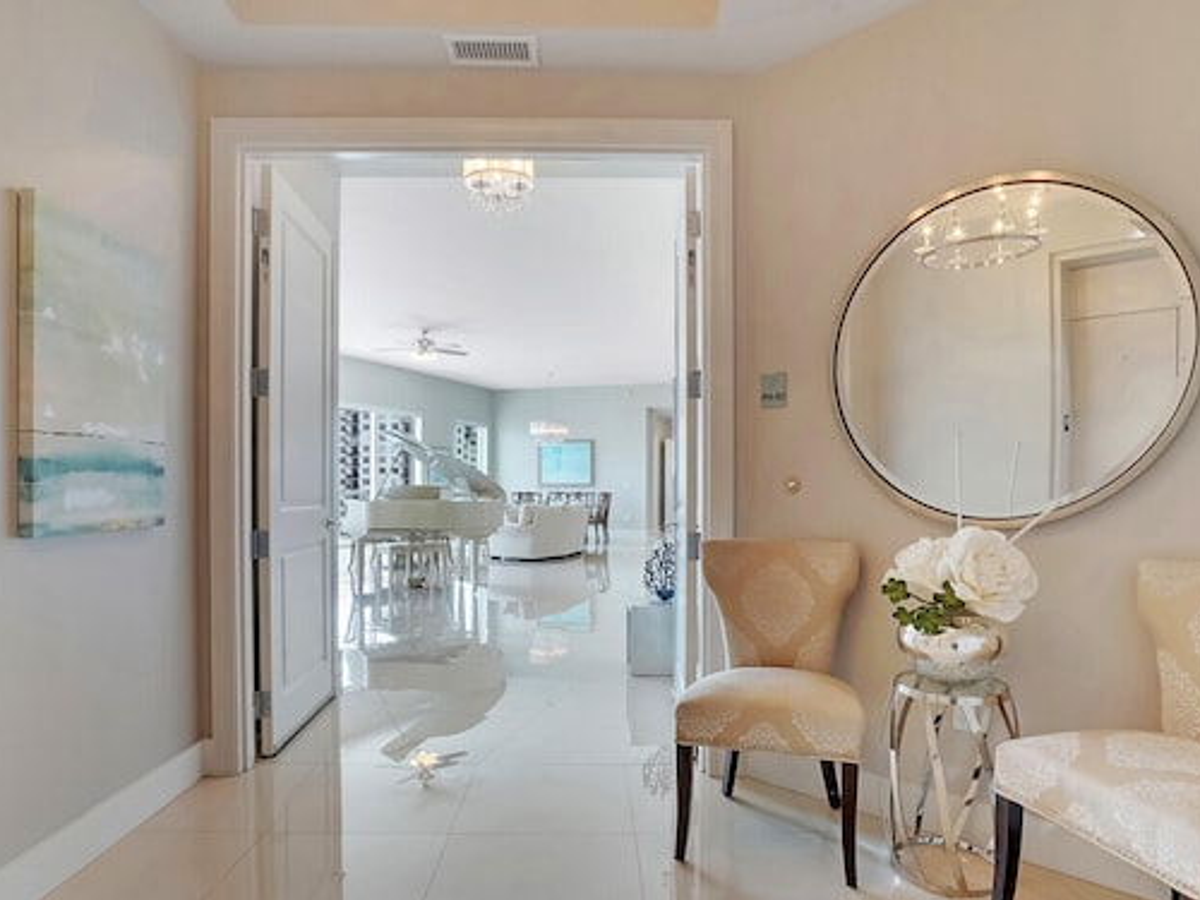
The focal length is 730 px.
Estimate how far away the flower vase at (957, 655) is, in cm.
189.5
